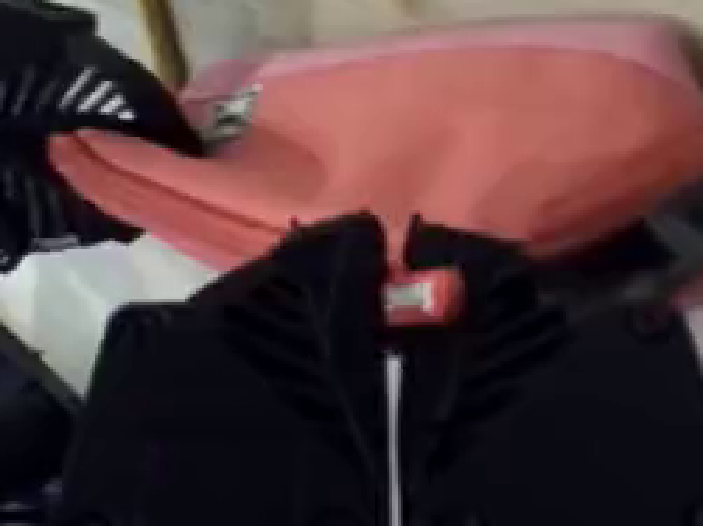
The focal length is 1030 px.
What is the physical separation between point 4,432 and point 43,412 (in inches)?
0.97

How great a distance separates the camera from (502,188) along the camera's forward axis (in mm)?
231

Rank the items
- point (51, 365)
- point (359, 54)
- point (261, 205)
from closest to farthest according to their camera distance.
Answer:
1. point (261, 205)
2. point (359, 54)
3. point (51, 365)

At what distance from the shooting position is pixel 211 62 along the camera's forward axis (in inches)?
16.53

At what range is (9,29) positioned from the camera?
0.318 meters

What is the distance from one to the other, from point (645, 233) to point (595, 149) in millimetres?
22

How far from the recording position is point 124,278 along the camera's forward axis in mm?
529

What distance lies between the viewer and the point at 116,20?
1.526ft

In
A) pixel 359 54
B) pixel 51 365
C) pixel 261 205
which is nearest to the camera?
pixel 261 205

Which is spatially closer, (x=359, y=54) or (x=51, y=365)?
(x=359, y=54)

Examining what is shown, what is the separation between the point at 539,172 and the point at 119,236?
169 millimetres

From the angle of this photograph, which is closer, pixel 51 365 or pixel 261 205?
pixel 261 205

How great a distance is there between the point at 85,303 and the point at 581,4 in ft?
1.213

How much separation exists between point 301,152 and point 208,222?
0.117 ft

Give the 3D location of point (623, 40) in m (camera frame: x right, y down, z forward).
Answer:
(0.068, -0.056, 0.252)

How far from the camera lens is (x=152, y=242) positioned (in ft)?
1.626

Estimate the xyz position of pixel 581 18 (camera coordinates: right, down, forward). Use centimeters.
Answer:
(6.3, -6.8, 27.6)

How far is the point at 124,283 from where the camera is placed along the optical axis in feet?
1.738

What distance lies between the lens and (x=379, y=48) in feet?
0.999

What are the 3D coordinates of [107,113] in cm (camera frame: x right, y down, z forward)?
(-7.9, -4.9, 33.2)

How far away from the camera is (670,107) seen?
0.226 meters

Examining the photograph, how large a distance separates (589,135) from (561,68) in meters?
0.029
